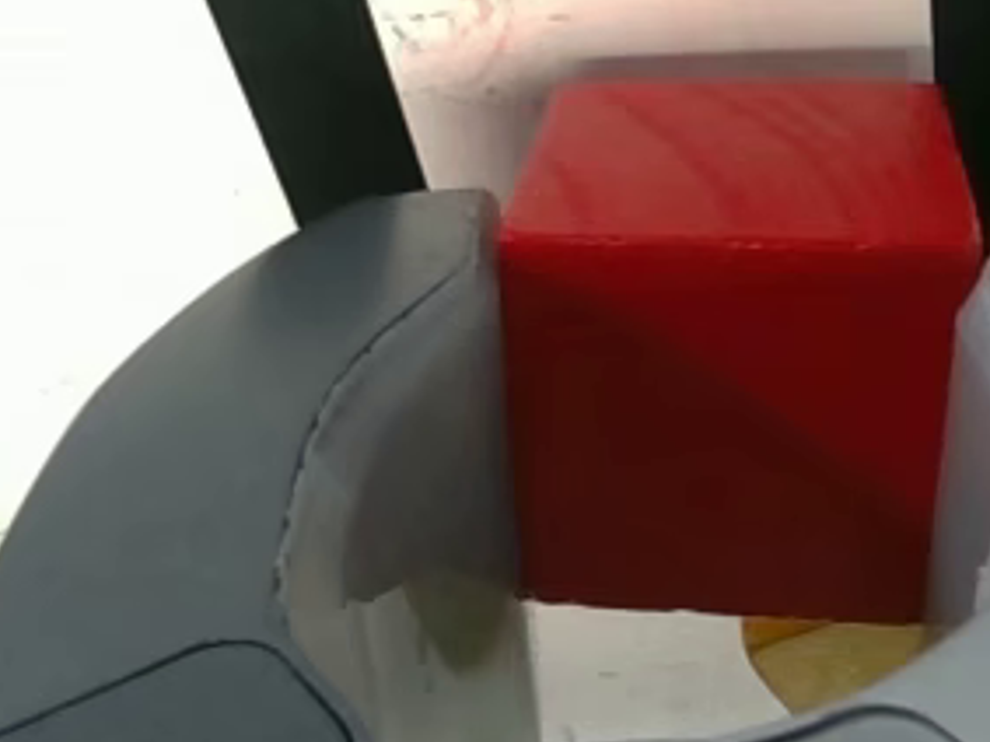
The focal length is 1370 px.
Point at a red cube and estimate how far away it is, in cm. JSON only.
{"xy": [736, 257], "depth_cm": 11.2}
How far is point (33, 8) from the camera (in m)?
0.157
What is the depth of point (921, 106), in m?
0.135
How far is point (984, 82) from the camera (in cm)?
15.5
